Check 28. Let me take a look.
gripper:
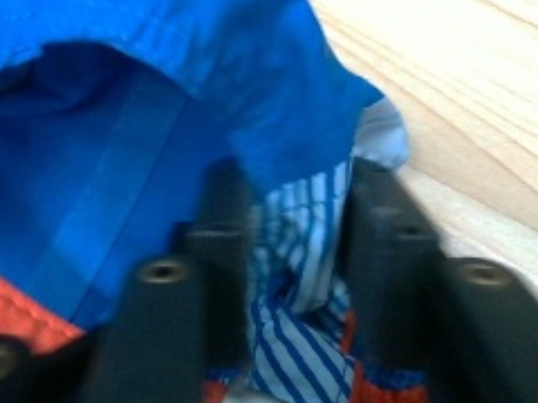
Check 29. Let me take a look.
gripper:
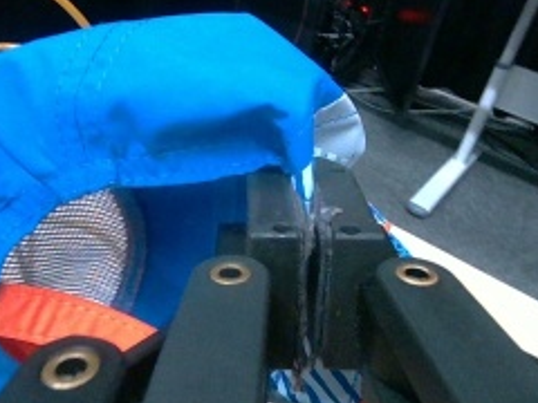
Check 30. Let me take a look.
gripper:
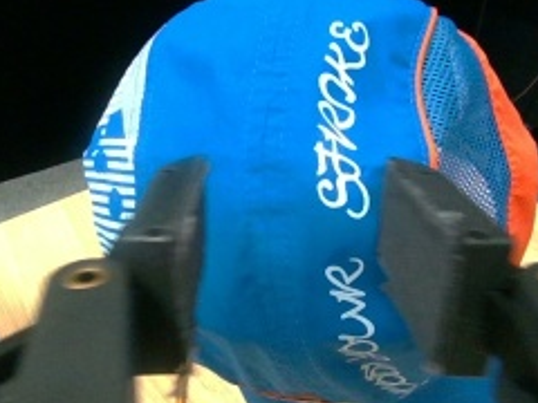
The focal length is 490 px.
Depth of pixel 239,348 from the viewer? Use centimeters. 14.5 cm
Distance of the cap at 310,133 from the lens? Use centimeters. 12.9 cm
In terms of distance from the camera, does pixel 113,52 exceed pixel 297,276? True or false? true
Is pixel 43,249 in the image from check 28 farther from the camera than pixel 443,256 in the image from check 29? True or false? false
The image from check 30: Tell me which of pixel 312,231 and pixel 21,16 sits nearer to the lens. pixel 312,231
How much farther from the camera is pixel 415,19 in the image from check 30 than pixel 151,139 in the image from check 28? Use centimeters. 3.1 cm
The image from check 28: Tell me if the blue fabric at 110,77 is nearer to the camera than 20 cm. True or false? true
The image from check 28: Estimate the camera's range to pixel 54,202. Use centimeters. 9.8 cm
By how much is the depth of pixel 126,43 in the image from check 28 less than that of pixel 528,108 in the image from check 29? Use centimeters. 146.5 cm
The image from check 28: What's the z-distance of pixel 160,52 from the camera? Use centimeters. 8.2 cm
